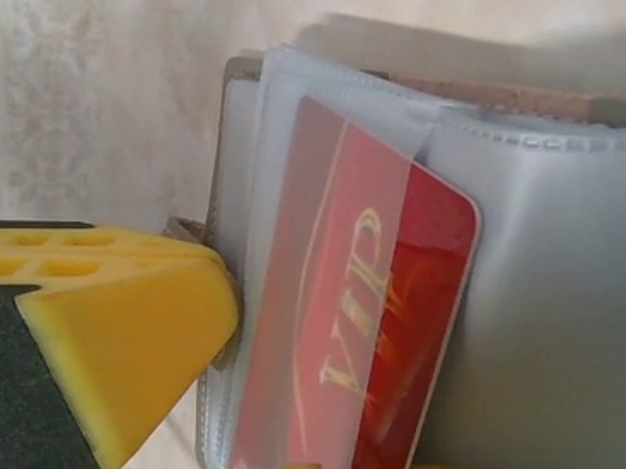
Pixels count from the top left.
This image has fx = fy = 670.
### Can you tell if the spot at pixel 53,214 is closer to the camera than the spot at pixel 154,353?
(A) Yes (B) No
(B)

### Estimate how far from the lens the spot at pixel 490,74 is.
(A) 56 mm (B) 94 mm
(B)

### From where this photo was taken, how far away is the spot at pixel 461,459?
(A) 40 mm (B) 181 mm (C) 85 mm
(C)

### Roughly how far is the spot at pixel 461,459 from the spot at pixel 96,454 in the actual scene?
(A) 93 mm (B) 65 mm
(B)

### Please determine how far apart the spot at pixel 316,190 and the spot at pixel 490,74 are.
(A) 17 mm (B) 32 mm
(B)

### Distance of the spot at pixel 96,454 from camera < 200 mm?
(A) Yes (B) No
(A)

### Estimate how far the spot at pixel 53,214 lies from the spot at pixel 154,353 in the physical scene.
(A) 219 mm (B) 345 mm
(A)

